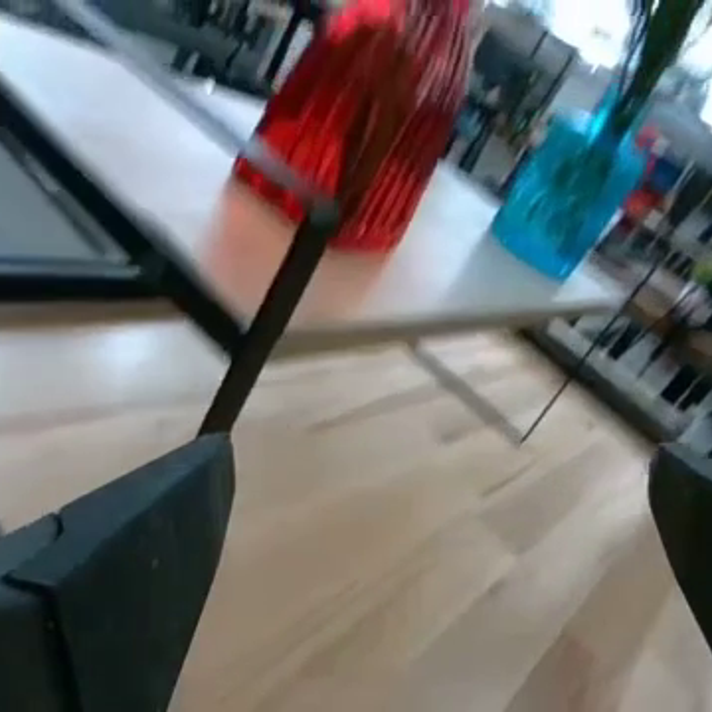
Using the gripper's own axes, the move from the fingertips to the red vase at (x=356, y=125) is 2.3 centimeters left, 5.6 centimeters up and 13.1 centimeters forward.
Measured sideways from the fingers, the position of the blue vase at (x=580, y=175) is 10.2 centimeters right.
To be level with the blue vase at (x=580, y=175), the gripper must still advance 30.9 centimeters.
Aligning the fingers with the blue vase at (x=580, y=175), as seen in the wrist camera, takes a vertical move of 2.9 centimeters up.
